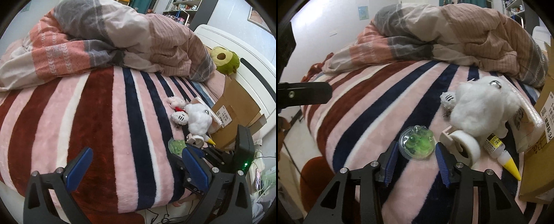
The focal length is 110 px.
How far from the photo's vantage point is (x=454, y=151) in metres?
0.10

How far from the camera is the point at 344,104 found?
180mm

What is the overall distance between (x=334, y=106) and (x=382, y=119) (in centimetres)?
13.7

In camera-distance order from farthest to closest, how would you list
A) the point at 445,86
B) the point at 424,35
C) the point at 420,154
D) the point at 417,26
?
the point at 424,35, the point at 417,26, the point at 445,86, the point at 420,154

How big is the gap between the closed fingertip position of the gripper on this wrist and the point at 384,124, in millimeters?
54

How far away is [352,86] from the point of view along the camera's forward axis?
232 millimetres

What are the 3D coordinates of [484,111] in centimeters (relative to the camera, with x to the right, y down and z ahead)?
(5.7, -0.5, 7.6)

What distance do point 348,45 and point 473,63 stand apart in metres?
0.66

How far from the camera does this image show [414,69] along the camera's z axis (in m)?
0.27

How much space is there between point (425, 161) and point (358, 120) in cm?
11.7

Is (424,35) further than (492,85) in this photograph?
Yes

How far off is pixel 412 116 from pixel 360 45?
1.155 feet

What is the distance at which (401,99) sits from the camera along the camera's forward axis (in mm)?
180

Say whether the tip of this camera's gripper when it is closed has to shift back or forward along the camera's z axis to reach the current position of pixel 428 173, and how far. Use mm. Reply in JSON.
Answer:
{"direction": "back", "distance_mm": 31}

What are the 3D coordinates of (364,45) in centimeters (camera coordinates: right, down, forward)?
(-18.2, -25.8, 28.2)

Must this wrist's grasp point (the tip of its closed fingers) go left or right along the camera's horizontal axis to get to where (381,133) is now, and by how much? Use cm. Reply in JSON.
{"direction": "left", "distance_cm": 4.6}

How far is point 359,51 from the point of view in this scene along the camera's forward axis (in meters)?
0.29

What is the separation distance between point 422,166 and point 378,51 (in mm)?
361

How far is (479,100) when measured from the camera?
0.257ft

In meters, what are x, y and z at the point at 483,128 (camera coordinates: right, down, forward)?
(0.058, 0.010, 0.077)

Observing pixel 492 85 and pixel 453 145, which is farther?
pixel 453 145

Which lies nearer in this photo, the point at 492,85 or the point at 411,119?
the point at 492,85

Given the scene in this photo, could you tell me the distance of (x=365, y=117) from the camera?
0.15 meters

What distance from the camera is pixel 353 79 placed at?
266 mm

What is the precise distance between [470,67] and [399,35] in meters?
0.30

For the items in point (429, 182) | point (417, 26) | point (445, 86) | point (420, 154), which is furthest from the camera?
point (417, 26)

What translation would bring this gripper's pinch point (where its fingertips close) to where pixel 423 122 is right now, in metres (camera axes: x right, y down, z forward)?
(0.009, -0.029, 0.015)
